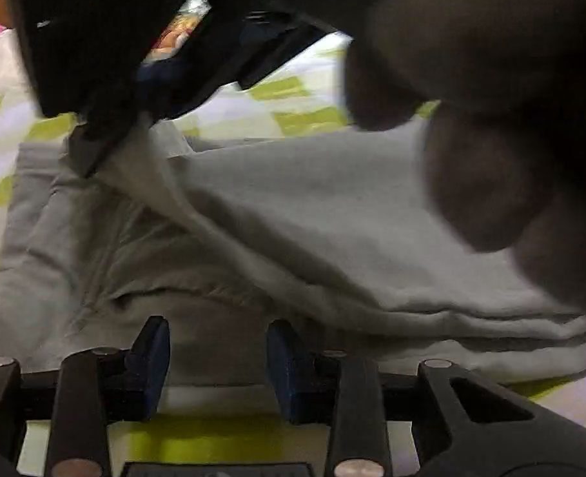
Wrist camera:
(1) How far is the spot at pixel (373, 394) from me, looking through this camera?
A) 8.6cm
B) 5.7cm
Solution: A) 8.6cm
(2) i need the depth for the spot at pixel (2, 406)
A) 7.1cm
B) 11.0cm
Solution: A) 7.1cm
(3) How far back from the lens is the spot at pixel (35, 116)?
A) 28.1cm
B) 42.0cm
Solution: B) 42.0cm
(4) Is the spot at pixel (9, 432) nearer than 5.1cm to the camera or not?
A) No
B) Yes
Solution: A) No
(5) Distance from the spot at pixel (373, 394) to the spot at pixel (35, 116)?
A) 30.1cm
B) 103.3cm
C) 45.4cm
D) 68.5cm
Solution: C) 45.4cm
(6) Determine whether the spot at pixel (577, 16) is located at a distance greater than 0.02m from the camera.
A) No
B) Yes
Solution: B) Yes
